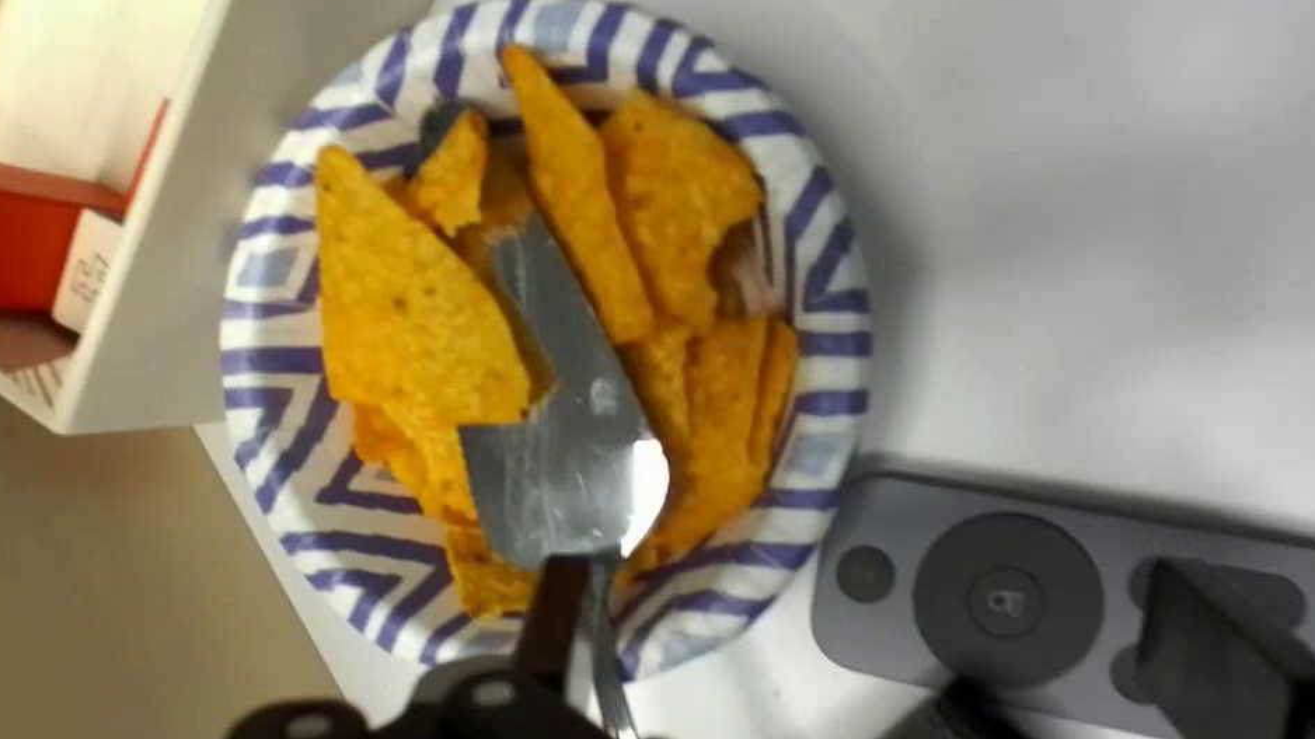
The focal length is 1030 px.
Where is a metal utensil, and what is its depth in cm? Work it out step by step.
Position in the image: (564, 469)
Opposite edges: (482, 525), (656, 441)
Span in pixels = √((656 − 482)² + (525 − 441)²) = 193 px
Real span ≈ 4.2 cm
Distance from the camera = focal length × real span ÷ span in pixels = 1030 × 4.2 ÷ 193 = 22.4 cm
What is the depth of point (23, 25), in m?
0.29
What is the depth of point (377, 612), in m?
0.23
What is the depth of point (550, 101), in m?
0.21
